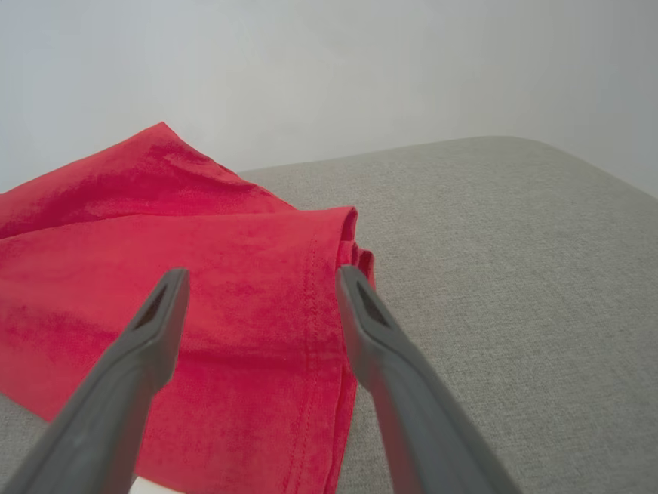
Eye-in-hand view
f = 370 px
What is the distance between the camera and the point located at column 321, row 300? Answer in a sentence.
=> I'd say 0.185 m.
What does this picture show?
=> A red piece of cloth lies folded on a grey surface, with two dark gripper fingers reaching in from the bottom of the view.
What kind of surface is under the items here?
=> It is a grey surface with a fabric-like texture, in front of a pale wall.
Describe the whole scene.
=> A red cloth is spread and partly folded over the left side of a grey, fabric-like surface, while the right side of the surface is bare. Two grey gripper fingers point toward the cloth from the bottom edge, and a small bit of something white shows between them. A plain pale wall fills the background.
